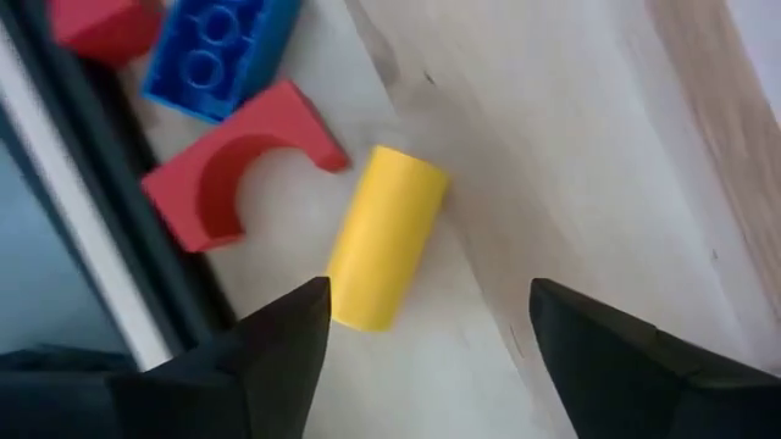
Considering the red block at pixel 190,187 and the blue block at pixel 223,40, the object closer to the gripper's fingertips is the red block.
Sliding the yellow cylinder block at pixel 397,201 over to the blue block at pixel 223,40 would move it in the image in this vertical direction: up.
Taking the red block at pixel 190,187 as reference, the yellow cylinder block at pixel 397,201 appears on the right side in the photo.
